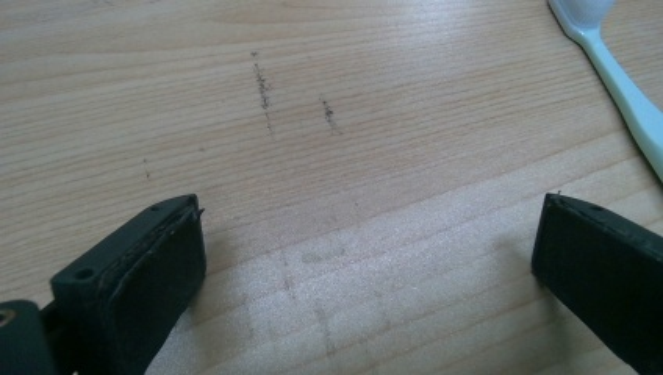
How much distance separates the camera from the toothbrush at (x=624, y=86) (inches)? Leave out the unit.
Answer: 4.7
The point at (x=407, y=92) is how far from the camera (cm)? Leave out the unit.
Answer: 12.6
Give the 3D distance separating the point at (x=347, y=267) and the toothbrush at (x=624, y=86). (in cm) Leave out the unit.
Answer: 11.8
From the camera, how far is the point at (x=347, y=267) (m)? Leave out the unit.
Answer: 0.098
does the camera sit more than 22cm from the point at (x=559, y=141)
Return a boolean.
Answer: False
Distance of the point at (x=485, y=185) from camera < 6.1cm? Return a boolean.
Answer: False
